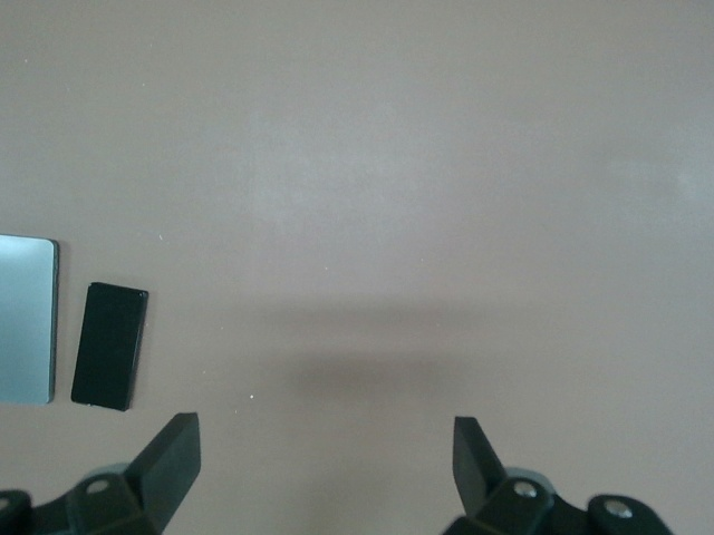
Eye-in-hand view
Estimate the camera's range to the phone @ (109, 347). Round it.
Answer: 54 cm
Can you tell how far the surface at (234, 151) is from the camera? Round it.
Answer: 53 cm
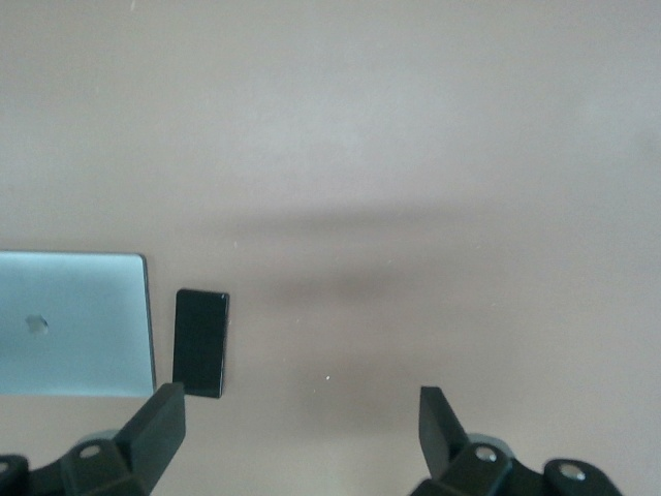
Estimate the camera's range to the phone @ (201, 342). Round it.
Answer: 57 cm
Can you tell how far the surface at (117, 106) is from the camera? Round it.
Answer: 51 cm
